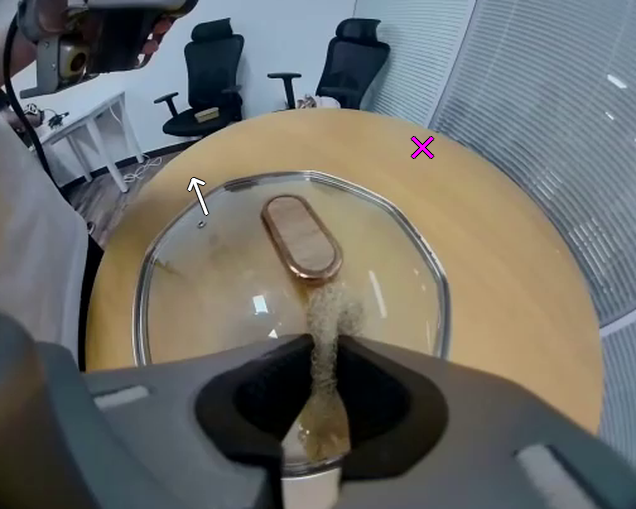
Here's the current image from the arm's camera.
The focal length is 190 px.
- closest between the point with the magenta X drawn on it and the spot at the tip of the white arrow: the spot at the tip of the white arrow
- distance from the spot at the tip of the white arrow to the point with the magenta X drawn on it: 51.5cm
